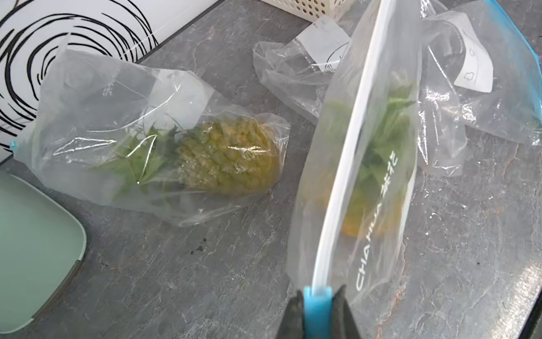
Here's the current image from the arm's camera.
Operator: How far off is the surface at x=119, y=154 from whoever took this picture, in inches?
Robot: 14.0 in
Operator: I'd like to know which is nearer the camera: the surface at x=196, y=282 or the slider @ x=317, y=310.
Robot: the slider @ x=317, y=310
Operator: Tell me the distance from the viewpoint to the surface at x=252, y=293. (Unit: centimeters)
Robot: 40.1 cm
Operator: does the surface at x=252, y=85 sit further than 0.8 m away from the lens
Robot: no
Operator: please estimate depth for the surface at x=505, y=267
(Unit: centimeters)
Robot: 34.5 cm
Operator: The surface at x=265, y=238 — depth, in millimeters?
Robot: 425 mm
